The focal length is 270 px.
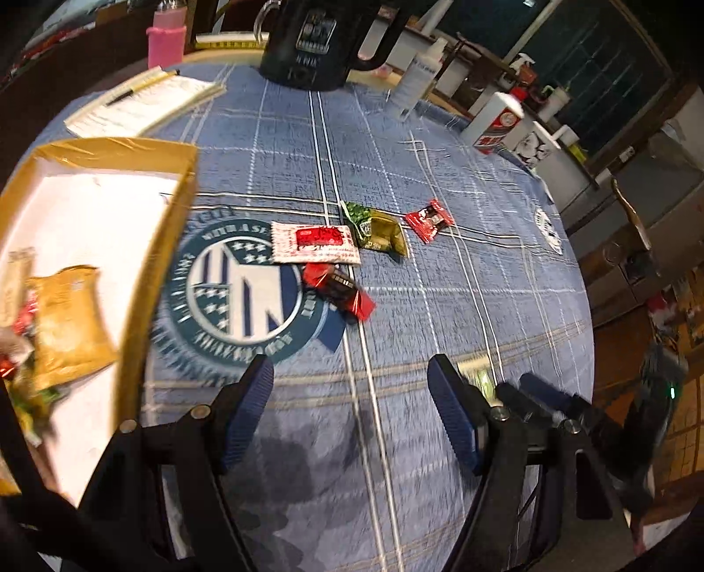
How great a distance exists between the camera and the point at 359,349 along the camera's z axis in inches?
7.74

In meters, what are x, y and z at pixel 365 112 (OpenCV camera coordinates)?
(0.025, -0.280, 0.360)

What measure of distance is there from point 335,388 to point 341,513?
0.09 metres

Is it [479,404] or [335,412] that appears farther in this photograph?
[335,412]

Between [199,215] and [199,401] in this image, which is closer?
[199,401]

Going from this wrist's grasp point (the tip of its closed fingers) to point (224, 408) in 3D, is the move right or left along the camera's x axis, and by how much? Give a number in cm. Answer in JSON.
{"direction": "left", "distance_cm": 4.1}

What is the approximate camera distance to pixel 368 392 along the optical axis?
0.18 m

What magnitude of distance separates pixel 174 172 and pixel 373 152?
235 mm

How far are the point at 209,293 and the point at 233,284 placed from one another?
19 mm

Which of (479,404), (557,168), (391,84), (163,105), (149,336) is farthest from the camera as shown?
(557,168)

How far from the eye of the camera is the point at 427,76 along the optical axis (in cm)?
30.6

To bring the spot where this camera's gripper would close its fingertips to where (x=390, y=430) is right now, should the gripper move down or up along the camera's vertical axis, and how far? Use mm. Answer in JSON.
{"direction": "down", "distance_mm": 67}

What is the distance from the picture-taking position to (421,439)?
18.2cm

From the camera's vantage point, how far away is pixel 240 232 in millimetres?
199

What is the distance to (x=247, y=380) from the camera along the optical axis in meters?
0.09

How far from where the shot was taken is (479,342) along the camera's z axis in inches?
9.66

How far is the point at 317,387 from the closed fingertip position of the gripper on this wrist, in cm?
5.6

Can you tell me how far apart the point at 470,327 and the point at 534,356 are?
0.12m

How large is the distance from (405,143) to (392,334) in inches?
11.63

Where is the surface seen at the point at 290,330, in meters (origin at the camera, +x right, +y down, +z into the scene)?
(-0.040, 0.027, 0.183)

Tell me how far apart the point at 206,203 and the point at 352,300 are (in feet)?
0.48

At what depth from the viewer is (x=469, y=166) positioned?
40.6 centimetres

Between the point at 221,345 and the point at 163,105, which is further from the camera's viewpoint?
the point at 163,105

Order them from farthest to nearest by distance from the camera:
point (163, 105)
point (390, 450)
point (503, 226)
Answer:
point (503, 226) → point (163, 105) → point (390, 450)

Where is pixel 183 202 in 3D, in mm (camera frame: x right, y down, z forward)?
(-121, -64, 163)

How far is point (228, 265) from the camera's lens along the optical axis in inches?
7.24

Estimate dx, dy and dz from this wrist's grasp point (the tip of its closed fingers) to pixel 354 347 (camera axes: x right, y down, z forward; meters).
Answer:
(0.004, 0.007, 0.065)
